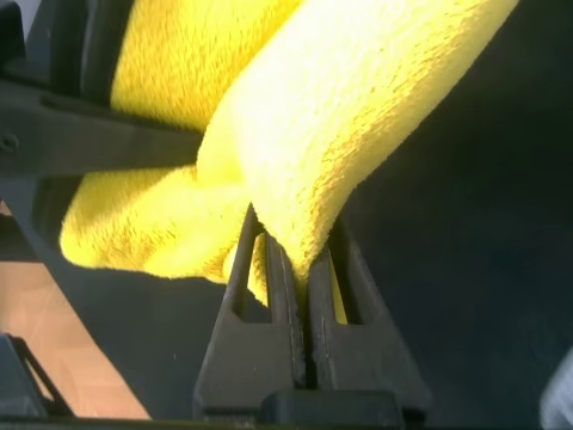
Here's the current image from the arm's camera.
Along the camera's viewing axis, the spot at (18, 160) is 4.6 inches out.
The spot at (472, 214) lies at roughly 8.8 inches from the camera.
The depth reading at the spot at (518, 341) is 8.2 inches.
